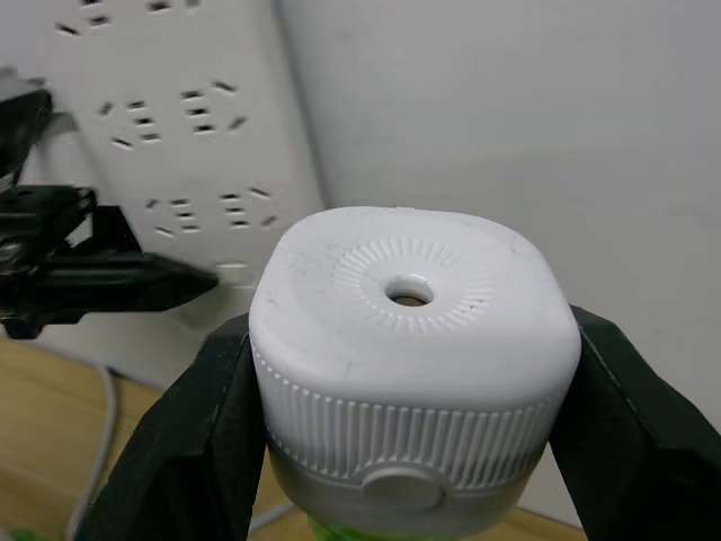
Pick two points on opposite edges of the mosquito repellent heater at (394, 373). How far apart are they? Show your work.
True span ≈ 5.1 cm
Edge pixels: (256, 373), (575, 373)
Apparent span = 575 - 256 = 319 px
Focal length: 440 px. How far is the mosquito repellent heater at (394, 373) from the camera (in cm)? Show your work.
Distance = focal length * true span / apparent span = 440 * 5.1 / 319 = 7.0 cm
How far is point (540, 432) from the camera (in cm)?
7.0
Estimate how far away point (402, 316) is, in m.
0.073
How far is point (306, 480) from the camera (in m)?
0.074
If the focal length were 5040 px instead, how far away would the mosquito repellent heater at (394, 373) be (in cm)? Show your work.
Distance = focal length * true span / apparent span = 5040 * 5.1 / 319 = 80.6 cm
